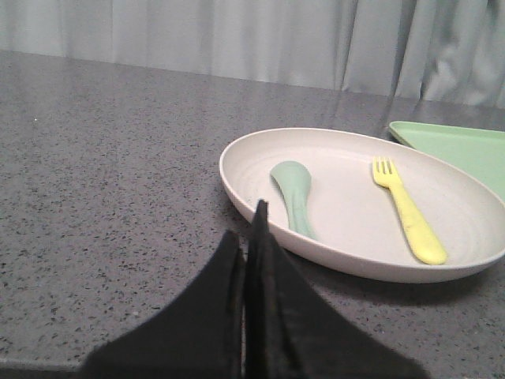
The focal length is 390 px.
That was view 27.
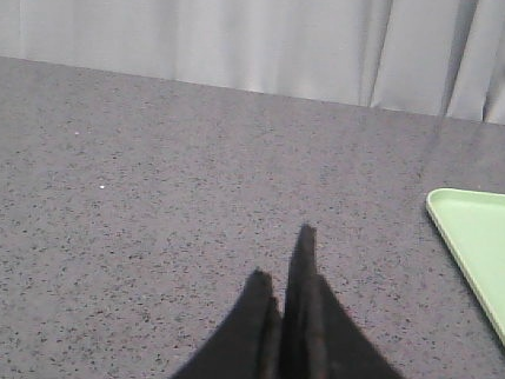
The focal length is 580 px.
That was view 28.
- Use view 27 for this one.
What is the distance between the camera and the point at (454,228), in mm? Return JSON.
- {"result_mm": 313}
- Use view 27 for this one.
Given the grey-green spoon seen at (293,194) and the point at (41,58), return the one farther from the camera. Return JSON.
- {"result": "point at (41,58)"}
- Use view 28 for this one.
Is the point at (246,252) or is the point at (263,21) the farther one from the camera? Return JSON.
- {"result": "point at (263,21)"}
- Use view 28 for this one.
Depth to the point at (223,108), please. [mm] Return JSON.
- {"result_mm": 696}
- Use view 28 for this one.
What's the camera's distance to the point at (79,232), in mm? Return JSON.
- {"result_mm": 443}
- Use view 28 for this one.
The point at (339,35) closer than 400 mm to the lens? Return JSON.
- {"result": false}
